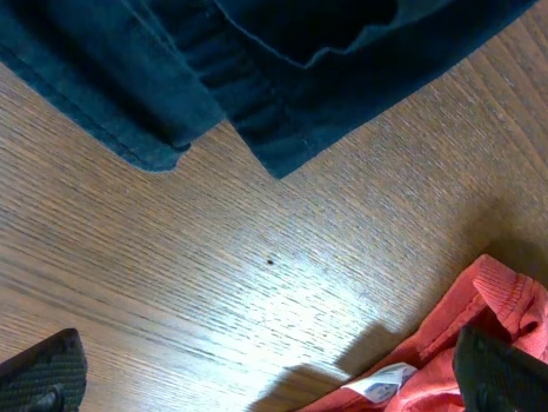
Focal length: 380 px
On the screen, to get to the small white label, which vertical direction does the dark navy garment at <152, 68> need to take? down
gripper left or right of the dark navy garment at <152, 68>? right
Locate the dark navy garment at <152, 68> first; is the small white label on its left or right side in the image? right
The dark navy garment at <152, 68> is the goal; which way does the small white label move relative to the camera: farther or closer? closer
